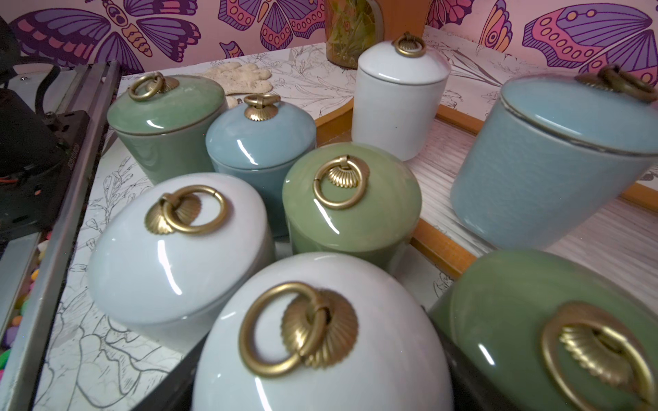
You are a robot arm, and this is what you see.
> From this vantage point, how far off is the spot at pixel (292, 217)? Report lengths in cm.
~11.3 centimetres
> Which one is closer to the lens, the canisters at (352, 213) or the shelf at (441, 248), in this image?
the canisters
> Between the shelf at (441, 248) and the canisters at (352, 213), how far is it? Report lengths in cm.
~9.9 centimetres
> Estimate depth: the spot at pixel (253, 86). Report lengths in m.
~0.372 metres
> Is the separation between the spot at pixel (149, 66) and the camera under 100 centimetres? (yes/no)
yes
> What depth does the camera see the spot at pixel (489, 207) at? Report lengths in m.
~0.159 metres
